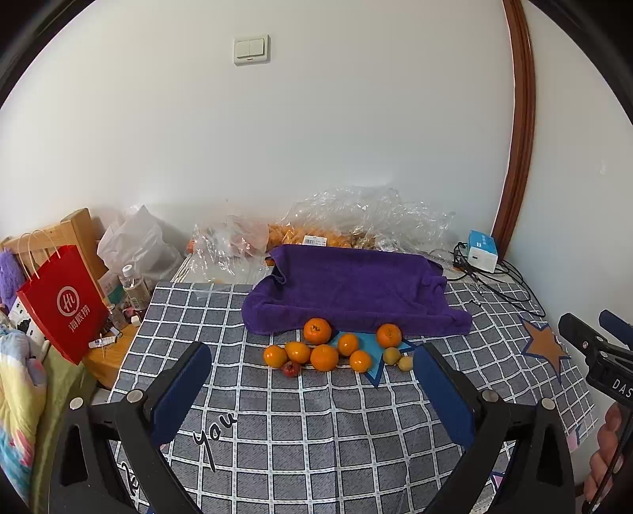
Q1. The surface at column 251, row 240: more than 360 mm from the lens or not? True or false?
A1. true

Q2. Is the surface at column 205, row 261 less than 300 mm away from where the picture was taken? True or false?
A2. false

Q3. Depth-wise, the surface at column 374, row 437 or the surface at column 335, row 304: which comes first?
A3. surface at column 374, row 437

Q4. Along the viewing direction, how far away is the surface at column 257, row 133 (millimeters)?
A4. 530

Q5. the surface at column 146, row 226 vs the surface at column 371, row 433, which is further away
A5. surface at column 146, row 226

